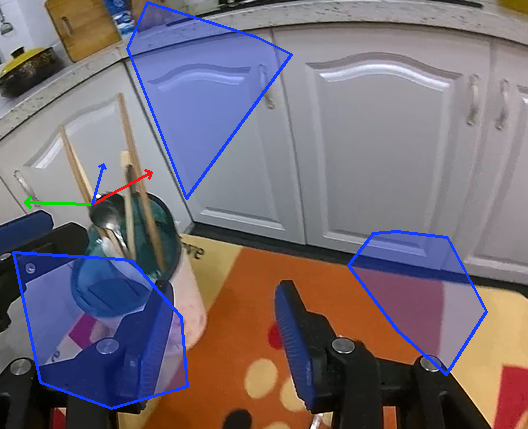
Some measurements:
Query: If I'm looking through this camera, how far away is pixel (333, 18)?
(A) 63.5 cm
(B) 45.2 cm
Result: B
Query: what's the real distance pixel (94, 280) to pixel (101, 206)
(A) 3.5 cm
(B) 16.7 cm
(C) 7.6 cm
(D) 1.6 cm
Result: C
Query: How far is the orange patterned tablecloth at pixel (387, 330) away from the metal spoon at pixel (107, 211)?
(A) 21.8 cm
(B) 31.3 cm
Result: B
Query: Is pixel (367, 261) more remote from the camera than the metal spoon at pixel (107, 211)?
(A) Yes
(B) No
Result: A
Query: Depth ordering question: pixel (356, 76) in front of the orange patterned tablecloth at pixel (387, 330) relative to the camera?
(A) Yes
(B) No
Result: B
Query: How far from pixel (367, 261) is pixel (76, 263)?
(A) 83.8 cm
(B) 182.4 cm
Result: A
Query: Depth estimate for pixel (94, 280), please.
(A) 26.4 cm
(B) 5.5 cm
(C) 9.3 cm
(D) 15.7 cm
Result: A
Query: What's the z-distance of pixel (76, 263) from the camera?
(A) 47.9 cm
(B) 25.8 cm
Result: B
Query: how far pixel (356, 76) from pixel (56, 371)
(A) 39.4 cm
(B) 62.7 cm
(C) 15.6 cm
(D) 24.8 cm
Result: B
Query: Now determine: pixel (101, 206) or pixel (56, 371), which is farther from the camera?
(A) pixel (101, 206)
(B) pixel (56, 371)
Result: A
